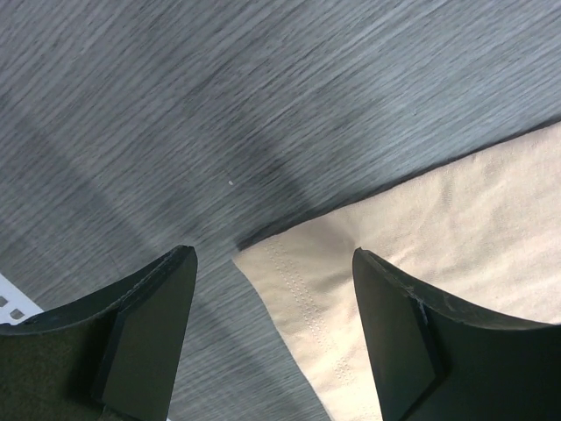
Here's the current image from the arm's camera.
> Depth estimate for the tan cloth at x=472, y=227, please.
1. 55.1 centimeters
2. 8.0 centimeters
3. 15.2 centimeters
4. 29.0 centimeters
3
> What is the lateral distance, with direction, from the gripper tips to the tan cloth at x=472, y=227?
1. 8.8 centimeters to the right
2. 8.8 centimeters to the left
1
